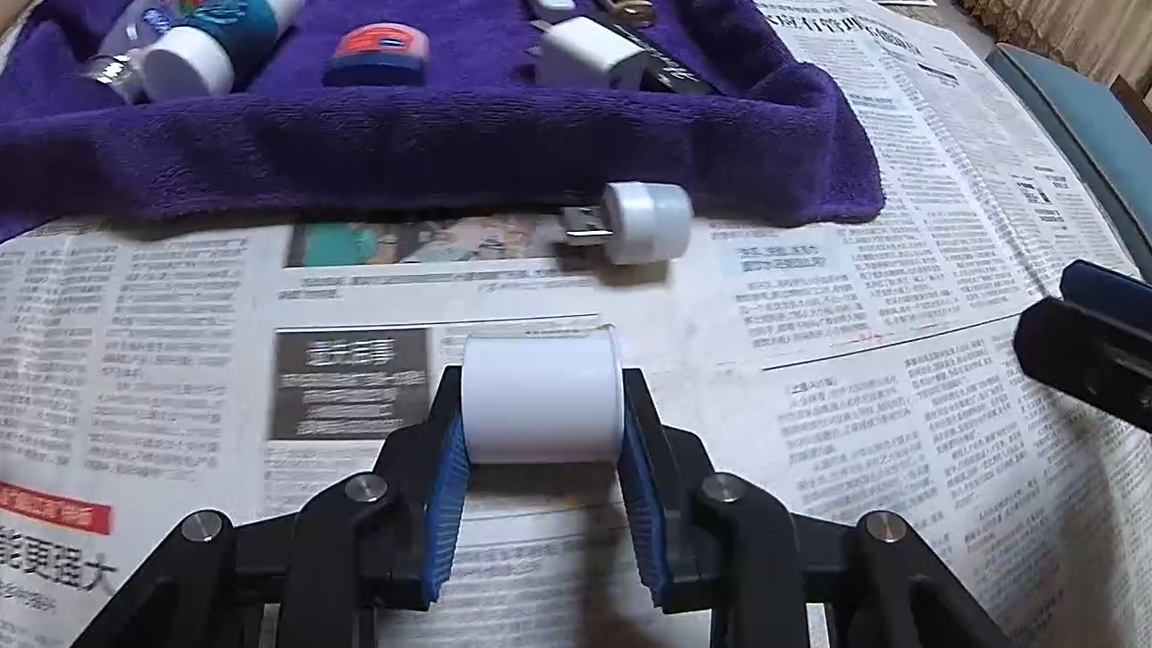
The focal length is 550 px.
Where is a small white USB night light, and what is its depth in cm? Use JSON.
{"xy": [640, 219], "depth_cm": 14.3}
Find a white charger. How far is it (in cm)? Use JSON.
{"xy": [592, 55], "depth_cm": 17.3}
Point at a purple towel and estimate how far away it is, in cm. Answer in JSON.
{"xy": [390, 151], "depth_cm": 14.4}
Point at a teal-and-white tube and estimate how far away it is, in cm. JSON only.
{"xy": [227, 30], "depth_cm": 16.3}
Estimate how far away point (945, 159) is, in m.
0.223
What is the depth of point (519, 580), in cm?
10.3
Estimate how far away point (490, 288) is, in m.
0.148
